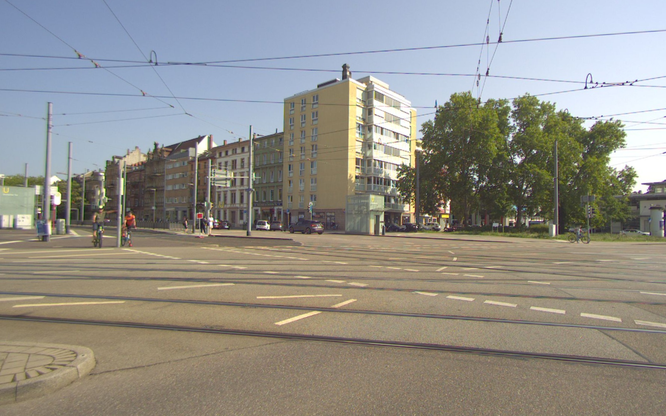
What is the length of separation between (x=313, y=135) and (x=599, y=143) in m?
43.6

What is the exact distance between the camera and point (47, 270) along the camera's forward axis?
9.57m

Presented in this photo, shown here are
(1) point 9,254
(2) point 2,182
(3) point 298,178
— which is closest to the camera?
(1) point 9,254

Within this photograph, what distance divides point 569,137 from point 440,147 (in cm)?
1690

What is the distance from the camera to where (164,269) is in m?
9.80

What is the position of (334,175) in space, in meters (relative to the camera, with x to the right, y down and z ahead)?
(0.32, -4.96, 58.31)

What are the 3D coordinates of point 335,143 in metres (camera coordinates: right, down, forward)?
(0.51, -9.78, 58.39)

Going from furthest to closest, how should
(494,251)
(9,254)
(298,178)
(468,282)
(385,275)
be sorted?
(298,178) → (494,251) → (9,254) → (385,275) → (468,282)

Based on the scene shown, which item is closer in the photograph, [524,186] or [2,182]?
[2,182]

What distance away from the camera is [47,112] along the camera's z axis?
2177 cm

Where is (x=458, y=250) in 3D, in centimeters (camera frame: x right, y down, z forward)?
(623, 200, 1813)

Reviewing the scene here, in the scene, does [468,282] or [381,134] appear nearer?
[468,282]

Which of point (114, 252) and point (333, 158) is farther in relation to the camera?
point (333, 158)

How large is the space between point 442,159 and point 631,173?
91.5 ft

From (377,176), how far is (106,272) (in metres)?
53.5

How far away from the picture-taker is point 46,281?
25.4 feet

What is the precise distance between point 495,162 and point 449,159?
20.7ft

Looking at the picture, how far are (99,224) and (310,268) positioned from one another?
12.8m

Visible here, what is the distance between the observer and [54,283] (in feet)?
25.5

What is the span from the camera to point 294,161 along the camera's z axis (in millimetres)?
64923

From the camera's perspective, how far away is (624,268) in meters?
11.8

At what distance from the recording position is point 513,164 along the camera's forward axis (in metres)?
60.8

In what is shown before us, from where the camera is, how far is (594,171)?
5257cm
